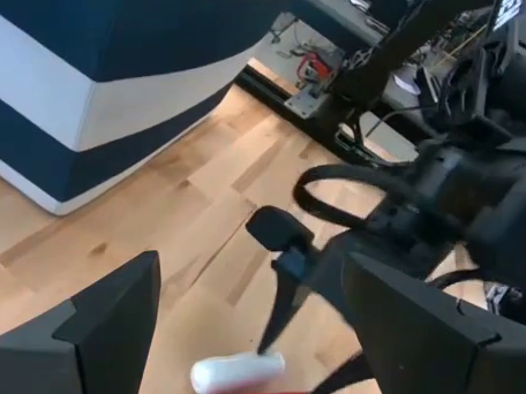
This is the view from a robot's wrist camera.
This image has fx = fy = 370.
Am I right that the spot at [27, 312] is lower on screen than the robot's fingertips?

yes

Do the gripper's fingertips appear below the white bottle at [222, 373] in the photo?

no

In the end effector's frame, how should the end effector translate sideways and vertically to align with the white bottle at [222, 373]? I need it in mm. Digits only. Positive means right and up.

[-8, -168]

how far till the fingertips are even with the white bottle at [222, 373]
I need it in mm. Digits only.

131

